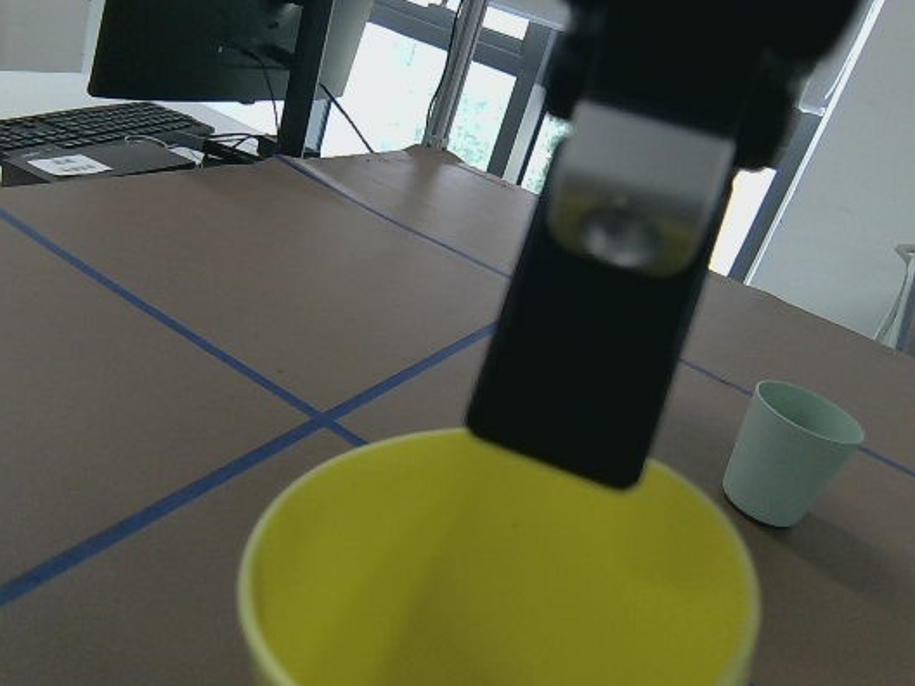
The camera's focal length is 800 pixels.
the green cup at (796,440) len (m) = 0.10
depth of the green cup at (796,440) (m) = 0.54
